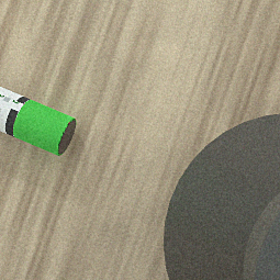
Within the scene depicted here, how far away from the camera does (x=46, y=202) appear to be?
24.8 centimetres

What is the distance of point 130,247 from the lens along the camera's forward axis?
0.797ft

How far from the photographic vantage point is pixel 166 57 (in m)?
0.249

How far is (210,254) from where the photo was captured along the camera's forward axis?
0.094 metres

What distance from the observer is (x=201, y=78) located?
0.809 ft

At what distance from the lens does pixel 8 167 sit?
9.91 inches

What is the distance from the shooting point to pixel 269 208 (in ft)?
0.231
